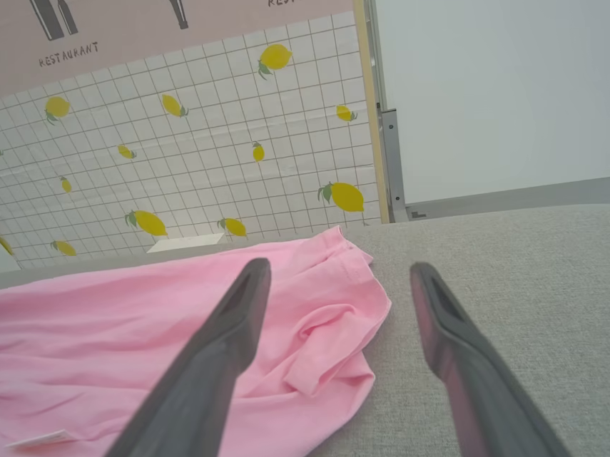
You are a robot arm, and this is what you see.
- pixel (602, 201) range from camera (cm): 95.7
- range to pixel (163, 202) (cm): 102.9
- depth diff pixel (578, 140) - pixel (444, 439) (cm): 71.2
